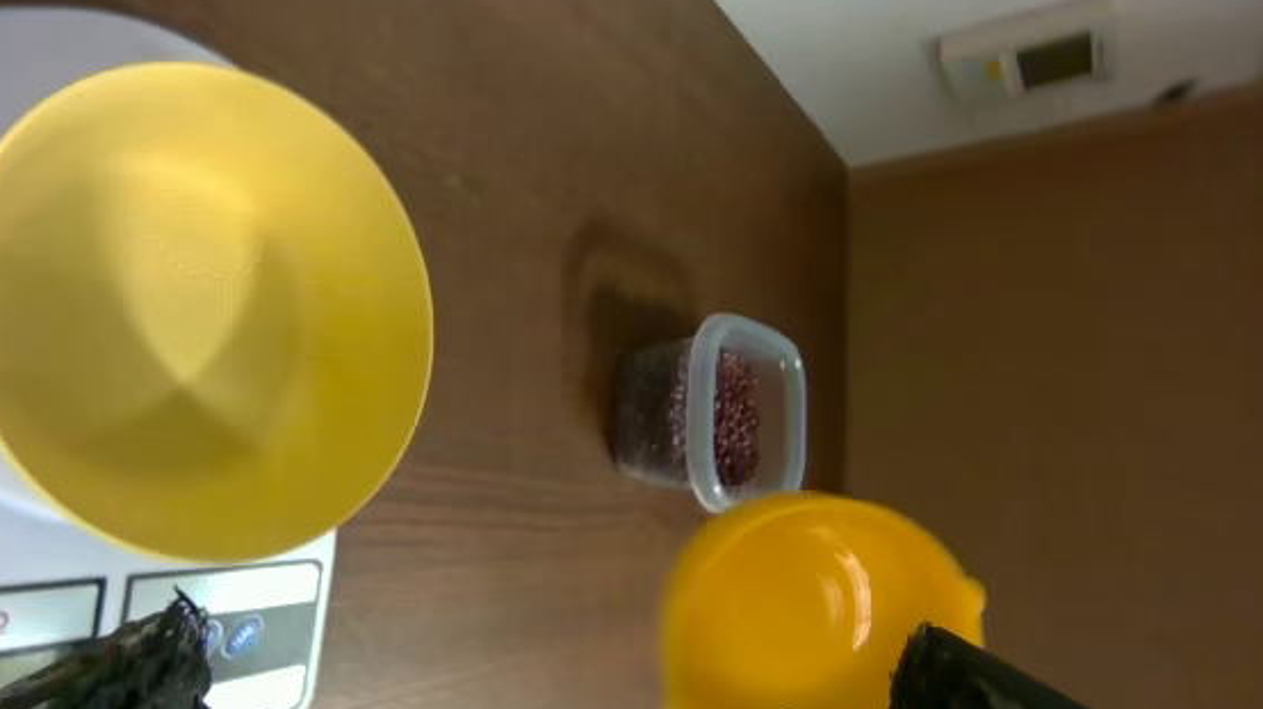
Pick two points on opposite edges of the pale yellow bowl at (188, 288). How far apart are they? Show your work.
Actual span ≈ 11.4 cm
Opposite edges: (191, 64), (191, 557)
Span in pixels = 557 − 64 = 493 px
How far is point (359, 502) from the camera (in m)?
0.207
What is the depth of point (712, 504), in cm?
42.2
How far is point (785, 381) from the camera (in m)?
0.526
